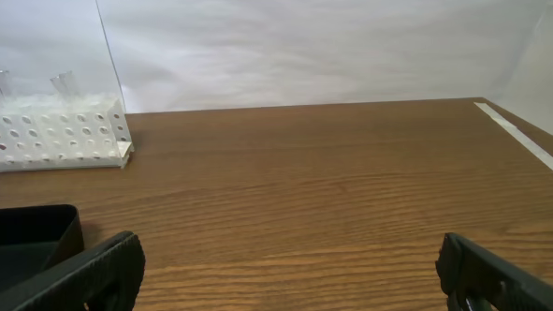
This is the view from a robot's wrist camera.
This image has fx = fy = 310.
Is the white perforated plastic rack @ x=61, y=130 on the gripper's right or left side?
For the white perforated plastic rack, it's left.
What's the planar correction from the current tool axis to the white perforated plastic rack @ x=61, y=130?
Move 313 millimeters to the left and 89 millimeters down.
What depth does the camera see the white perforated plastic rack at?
Looks like 408 millimeters.
